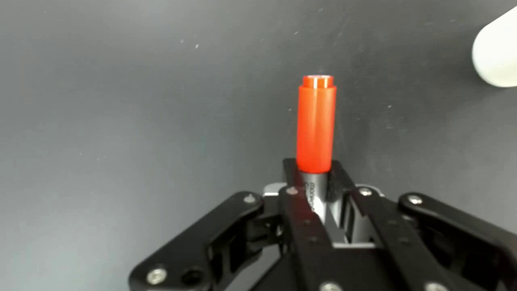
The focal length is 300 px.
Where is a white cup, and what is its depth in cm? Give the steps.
Pixel: (499, 52)
Edges: (494, 20), (494, 85)
Span in pixels = 85 - 20 = 65 px
Real span: about 5.5 cm
Distance from the camera = focal length * real span / span in pixels = 300 * 5.5 / 65 = 25.4 cm
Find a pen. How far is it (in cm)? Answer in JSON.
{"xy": [316, 125], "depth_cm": 14.9}
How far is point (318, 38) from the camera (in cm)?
25.4
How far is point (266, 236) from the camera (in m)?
0.122
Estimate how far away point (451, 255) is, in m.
0.110
